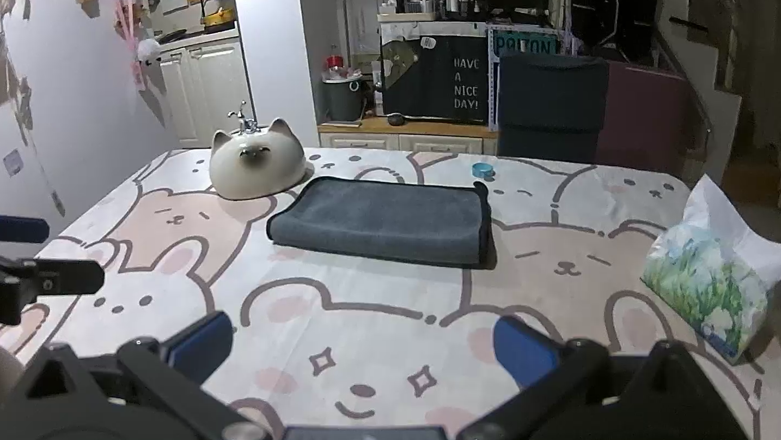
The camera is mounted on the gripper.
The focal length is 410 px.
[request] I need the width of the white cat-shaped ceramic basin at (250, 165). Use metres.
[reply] 0.12 metres.
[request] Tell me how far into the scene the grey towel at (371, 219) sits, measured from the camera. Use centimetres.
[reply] 58 centimetres.
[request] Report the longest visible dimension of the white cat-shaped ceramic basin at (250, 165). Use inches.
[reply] 7 inches.
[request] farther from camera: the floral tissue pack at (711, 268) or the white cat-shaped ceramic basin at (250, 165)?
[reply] The white cat-shaped ceramic basin.
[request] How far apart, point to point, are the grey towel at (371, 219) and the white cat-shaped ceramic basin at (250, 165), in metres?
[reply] 0.24 metres.
